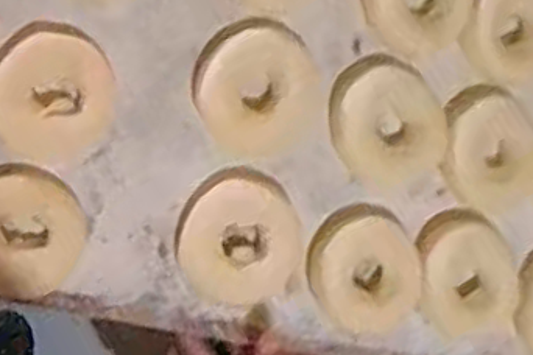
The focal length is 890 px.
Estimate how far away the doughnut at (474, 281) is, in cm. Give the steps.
Opposite edges: (467, 211), (467, 336)
Physical size: about 9.5 cm
Size in the image = 336 - 211 = 125 px
Depth = focal length * physical size / size in the image = 890 * 9.5 / 125 = 67.6 cm
